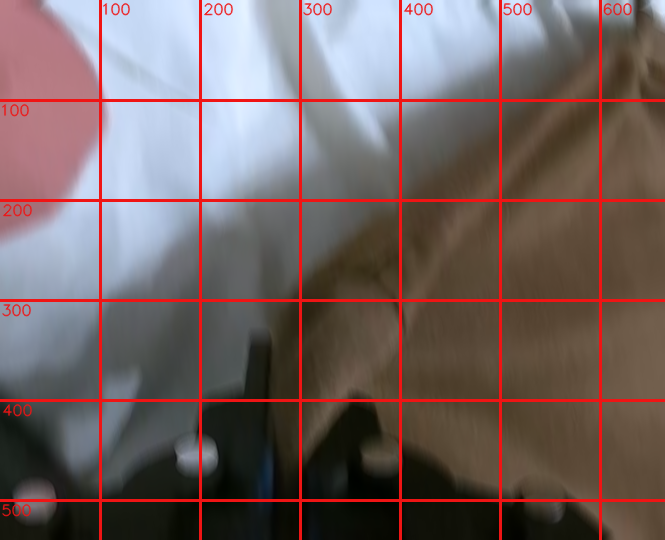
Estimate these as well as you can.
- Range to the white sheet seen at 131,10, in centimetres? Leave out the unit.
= 13.4
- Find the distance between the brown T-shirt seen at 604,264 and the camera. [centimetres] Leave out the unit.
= 16.0
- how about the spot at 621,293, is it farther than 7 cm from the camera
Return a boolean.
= True
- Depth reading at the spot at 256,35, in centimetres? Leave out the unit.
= 15.4
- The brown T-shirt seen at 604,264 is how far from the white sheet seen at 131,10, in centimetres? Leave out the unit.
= 17.2
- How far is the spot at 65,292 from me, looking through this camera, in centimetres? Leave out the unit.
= 12.6
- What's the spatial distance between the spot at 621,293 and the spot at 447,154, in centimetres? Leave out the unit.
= 7.7
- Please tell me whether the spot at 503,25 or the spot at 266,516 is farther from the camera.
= spot at 503,25
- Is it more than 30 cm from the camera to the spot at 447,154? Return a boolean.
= False
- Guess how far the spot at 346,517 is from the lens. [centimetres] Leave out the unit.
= 7.1
